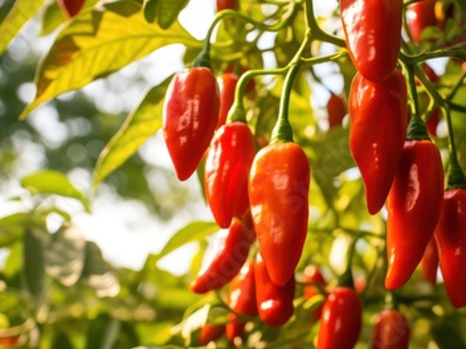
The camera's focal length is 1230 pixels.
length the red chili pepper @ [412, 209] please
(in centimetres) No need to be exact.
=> Around 6 centimeters long.
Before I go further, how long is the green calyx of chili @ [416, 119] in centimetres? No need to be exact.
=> Maybe 3 centimeters.
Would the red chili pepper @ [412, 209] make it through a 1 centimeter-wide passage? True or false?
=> false
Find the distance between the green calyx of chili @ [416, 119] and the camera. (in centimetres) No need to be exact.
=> 53 centimeters or so.
